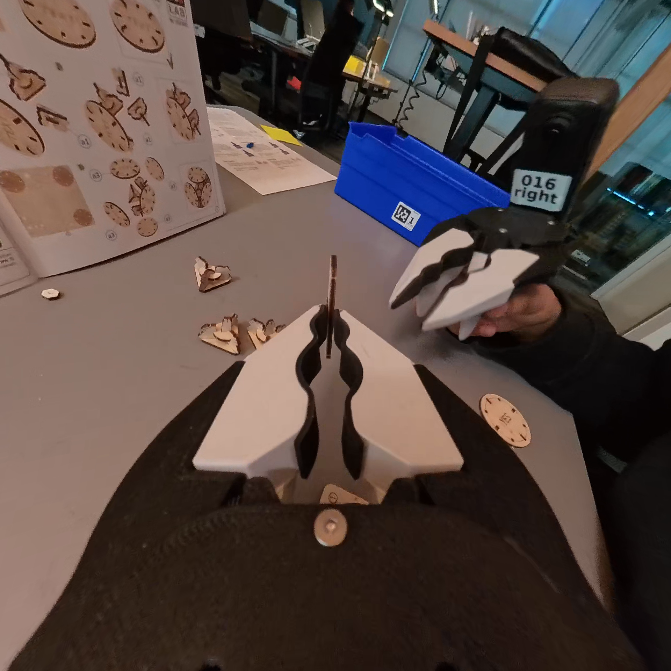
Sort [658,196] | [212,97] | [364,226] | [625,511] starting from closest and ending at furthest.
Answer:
[625,511] → [364,226] → [212,97] → [658,196]

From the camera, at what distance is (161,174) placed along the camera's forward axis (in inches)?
9.40

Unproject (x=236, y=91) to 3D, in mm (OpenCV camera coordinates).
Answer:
(-977, -2410, 2775)

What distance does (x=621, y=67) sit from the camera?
3865 millimetres

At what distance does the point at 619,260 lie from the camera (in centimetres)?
352.0

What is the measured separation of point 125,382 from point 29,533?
7.5cm

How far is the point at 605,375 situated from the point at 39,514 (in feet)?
1.432

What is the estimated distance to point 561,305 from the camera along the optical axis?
0.273 m

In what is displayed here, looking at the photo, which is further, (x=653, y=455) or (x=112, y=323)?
(x=653, y=455)

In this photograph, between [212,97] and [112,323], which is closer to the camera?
[112,323]

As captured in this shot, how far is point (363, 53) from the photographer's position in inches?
143.25

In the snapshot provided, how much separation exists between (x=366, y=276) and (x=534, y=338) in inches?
7.50

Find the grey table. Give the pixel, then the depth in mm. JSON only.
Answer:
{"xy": [108, 363], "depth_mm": 172}

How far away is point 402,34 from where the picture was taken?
4.953m

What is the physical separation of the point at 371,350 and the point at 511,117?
6.591 metres

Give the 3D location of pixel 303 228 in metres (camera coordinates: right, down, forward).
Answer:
(-0.042, -0.142, 0.371)

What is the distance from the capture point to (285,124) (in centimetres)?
210.0

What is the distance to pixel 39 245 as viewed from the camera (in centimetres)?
18.3
